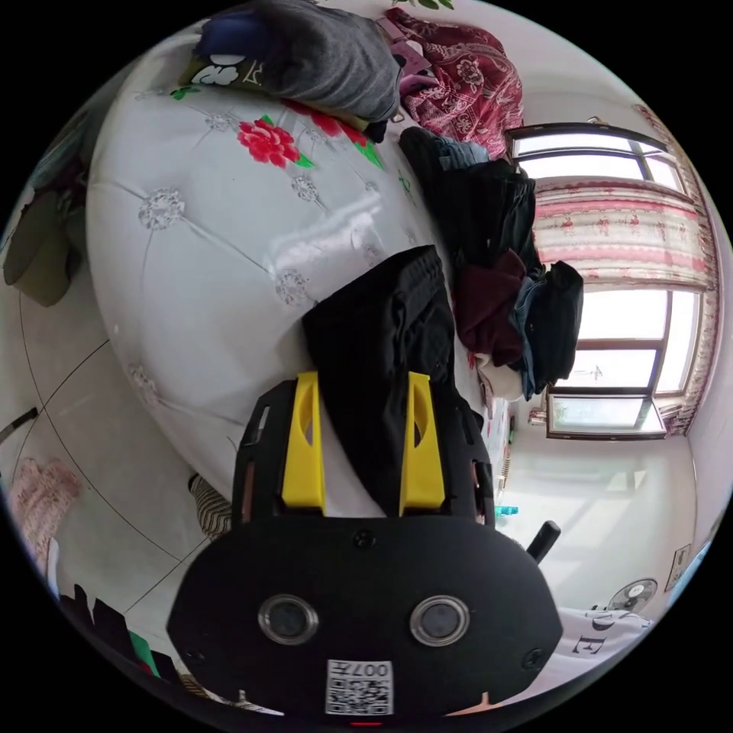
Query: Tell me: the surface at column 259, row 502 or the surface at column 422, row 203, which is nearer the camera?
Result: surface at column 259, row 502
Query: What distance is there between the surface at column 386, row 211 and the surface at column 304, row 221, in mm? Leave out the unit.
Result: 158
Query: Can you tell how far the surface at column 304, row 221 is from the camera, in mm? Leave out the unit.
Result: 152
Query: Estimate the distance that separates the surface at column 311, row 356 and the surface at column 538, row 356. In mm, please. Leave out the unit.
Result: 613
